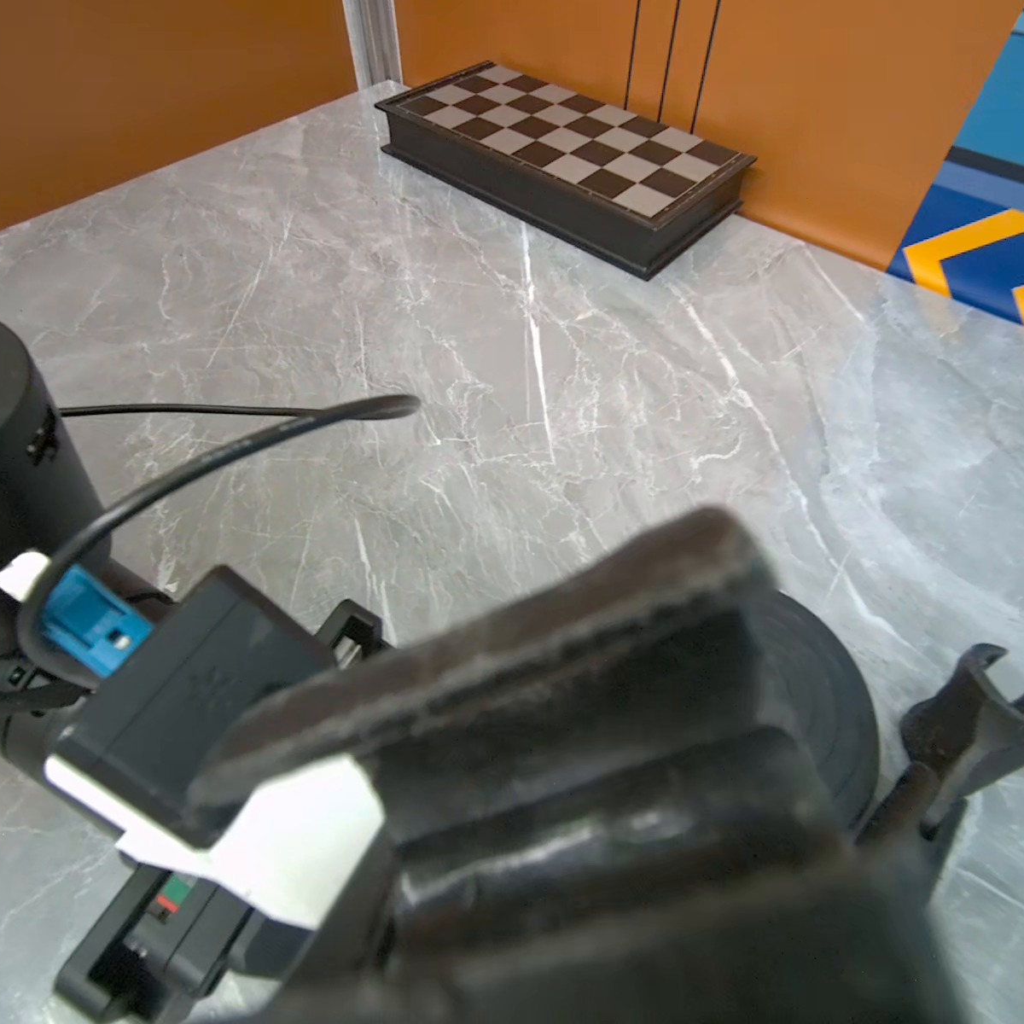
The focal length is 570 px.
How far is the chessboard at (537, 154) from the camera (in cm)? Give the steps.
Physical size ≈ 32.1 cm
Opposite edges: (390, 98), (714, 223)
Size in the image = √((714 − 390)² + (223 − 98)²) = 347 px
Distance from the camera = focal length × physical size / size in the image = 570 × 32.1 / 347 = 52.7 cm
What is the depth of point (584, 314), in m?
0.418
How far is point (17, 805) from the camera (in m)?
0.226
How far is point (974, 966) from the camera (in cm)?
20.3
